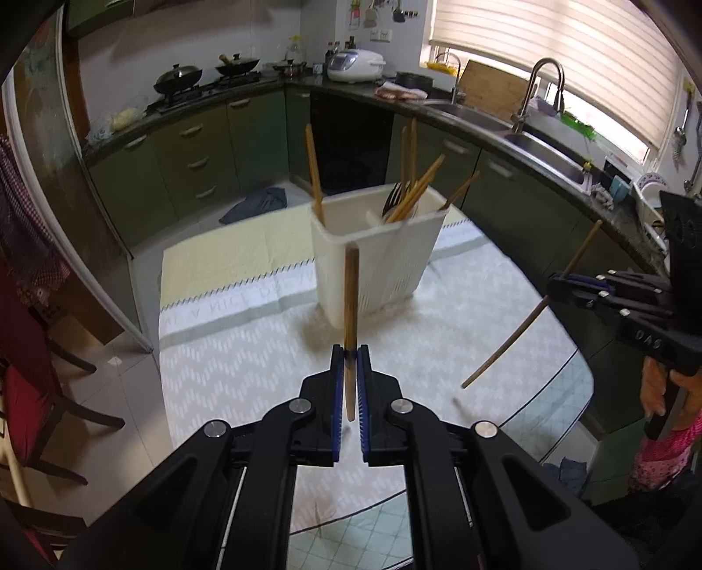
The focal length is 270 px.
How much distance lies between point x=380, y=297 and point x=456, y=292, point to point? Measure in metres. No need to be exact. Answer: about 0.14 metres
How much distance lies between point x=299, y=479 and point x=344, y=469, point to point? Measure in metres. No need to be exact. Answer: about 0.05 metres
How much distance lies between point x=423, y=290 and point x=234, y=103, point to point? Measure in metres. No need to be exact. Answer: about 1.55 metres
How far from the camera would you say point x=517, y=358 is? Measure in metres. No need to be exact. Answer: about 0.33 metres
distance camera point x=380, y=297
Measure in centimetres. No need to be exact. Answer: about 34 centimetres
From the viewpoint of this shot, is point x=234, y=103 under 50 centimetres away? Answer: no
